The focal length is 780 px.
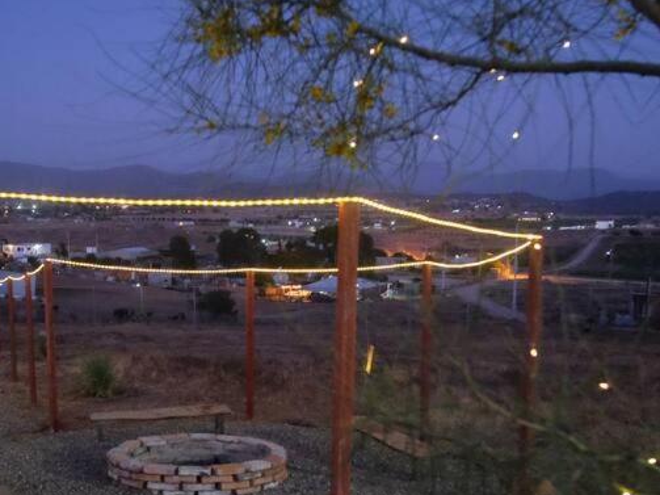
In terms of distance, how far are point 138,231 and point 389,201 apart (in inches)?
2661

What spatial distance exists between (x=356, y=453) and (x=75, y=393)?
572cm

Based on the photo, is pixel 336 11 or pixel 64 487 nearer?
pixel 336 11

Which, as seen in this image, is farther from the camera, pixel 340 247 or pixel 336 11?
pixel 340 247

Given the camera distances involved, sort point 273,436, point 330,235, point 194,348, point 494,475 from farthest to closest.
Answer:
point 330,235
point 194,348
point 273,436
point 494,475

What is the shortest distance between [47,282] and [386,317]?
18.9ft

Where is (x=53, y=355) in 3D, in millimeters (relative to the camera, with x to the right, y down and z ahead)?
(-2988, 1157, 8119)

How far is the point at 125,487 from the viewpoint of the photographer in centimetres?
607

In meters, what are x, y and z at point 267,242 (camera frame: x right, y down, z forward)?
(-3.51, -0.24, 42.82)

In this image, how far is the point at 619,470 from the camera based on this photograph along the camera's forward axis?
6.08ft

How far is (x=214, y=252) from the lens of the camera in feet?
161

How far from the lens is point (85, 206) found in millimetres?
4300

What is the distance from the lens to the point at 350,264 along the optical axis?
4.07 m

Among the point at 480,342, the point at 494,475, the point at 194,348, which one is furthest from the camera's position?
the point at 194,348

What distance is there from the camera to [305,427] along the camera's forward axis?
858 cm

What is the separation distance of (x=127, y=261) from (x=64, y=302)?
32.0ft

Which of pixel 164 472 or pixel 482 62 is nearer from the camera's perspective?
pixel 482 62

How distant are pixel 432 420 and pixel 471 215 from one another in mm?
747

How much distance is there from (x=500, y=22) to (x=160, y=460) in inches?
204

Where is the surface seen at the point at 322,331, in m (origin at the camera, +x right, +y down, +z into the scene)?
(-0.21, 2.03, 18.66)

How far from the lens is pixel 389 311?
3979mm

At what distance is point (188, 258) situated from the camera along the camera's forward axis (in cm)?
4100

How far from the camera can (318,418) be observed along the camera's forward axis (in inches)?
372
